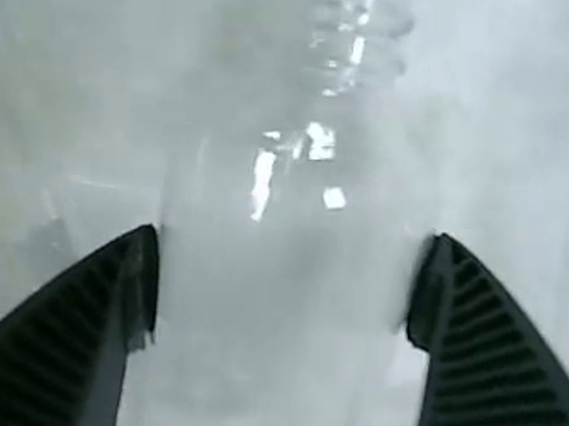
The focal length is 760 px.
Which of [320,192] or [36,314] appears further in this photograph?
[320,192]

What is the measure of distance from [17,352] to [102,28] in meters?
0.054

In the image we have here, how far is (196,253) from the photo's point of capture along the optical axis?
0.467ft

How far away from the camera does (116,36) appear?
0.122 m

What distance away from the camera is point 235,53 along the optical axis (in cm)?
12.5

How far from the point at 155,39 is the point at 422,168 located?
0.169 ft

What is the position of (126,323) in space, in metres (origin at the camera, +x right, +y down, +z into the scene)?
(-0.025, 0.017, 0.119)

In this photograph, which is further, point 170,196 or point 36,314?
point 170,196

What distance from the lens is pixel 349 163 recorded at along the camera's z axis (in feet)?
0.441

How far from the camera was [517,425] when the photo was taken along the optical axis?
0.303 ft

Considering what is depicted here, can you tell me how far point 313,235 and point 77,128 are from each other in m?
0.047

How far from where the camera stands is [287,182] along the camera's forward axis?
0.136 metres

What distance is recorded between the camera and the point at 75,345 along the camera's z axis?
0.336ft

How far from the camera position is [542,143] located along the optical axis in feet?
0.441

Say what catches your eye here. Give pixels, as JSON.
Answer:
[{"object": "open-necked bottle", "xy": [289, 228]}]

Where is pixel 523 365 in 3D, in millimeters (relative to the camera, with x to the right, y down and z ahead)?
(30, 19, 101)
